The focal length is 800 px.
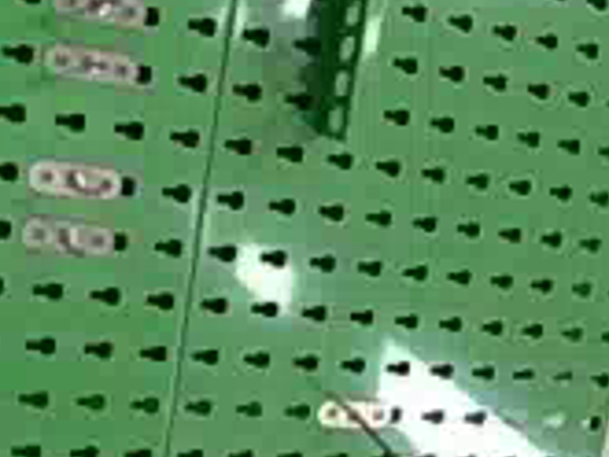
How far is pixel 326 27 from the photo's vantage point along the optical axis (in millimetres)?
729

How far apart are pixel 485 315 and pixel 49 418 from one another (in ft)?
1.45

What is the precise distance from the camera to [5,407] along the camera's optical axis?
704 mm

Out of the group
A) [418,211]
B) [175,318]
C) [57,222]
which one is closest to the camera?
[57,222]

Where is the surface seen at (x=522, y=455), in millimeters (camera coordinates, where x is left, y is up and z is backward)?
(-237, -247, -886)

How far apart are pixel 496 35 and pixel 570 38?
0.08m

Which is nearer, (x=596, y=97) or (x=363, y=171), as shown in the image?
(x=363, y=171)

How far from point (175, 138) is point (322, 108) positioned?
0.14 metres

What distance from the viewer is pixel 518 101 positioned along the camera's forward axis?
805mm

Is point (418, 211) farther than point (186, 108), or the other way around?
point (418, 211)

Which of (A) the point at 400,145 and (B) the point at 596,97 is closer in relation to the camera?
(A) the point at 400,145

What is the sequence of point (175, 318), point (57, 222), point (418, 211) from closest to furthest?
point (57, 222) → point (175, 318) → point (418, 211)

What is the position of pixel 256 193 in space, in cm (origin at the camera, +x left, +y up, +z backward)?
(4.5, 3.3, -73.6)

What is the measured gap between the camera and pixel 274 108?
72.8 cm

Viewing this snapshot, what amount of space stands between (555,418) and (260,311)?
1.190 ft

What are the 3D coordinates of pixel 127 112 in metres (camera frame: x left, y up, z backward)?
(0.154, 0.102, -0.686)

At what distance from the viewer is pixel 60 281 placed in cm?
69.4

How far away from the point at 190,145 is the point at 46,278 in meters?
0.17

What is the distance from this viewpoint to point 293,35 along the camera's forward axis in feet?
2.38

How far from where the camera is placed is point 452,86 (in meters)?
0.78

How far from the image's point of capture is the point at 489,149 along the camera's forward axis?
31.64 inches

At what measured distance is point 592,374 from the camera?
89.6 cm
